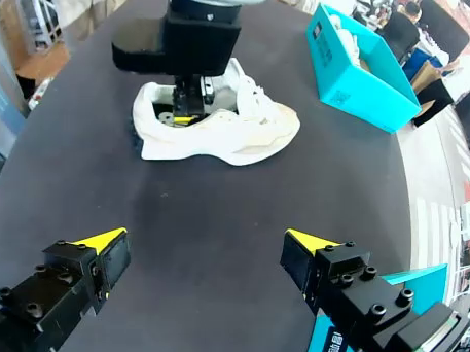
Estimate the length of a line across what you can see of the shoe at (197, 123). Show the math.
Physical size: about 21.1 cm
Endpoints: (143, 140), (272, 101)
Size in the image = sqrt((272 - 143)^2 + (140 - 101)^2) = 135 px
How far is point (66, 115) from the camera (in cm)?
36.6
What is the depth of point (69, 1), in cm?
63.7
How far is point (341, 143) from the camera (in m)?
0.43
